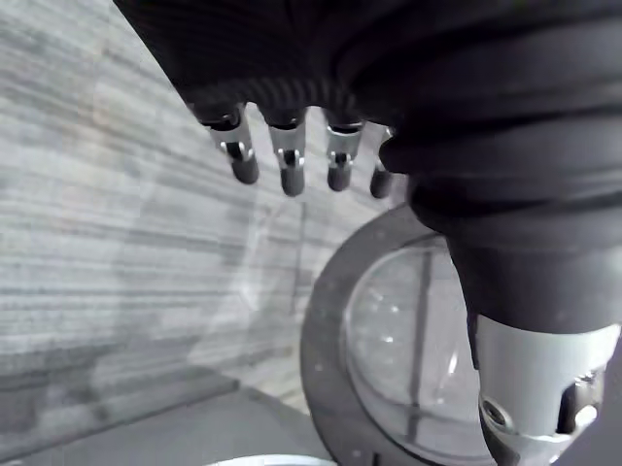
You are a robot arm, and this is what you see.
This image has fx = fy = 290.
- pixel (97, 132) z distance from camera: 50.5 cm
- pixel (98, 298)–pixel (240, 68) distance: 56.1 cm
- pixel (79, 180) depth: 48.6 cm
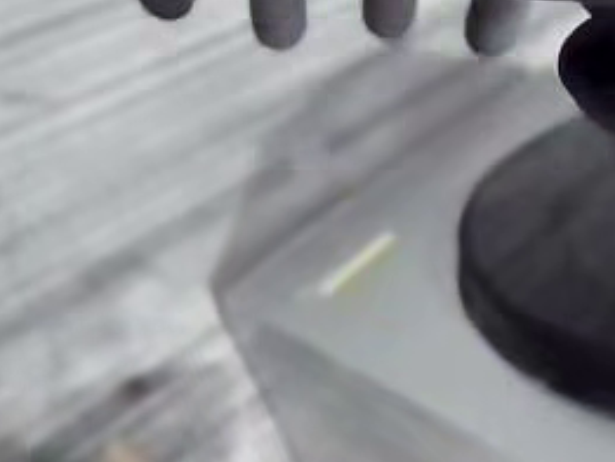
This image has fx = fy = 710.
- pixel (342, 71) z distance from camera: 80.8 cm
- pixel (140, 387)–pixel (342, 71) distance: 40.2 cm
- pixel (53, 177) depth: 65.9 cm
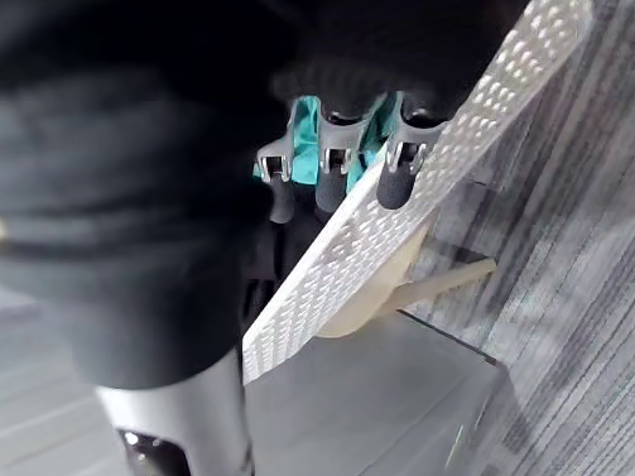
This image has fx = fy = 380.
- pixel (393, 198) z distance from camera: 17.0 cm
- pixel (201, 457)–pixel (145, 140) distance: 5.5 cm
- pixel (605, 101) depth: 51.6 cm
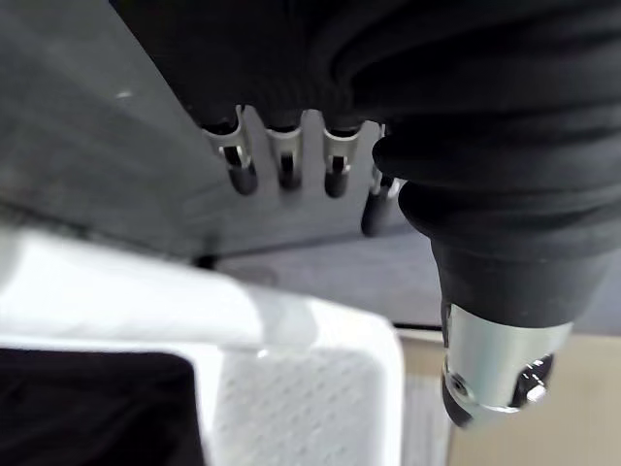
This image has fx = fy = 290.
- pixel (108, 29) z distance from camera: 13.8 cm
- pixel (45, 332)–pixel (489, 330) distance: 10.4 cm
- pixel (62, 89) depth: 17.7 cm
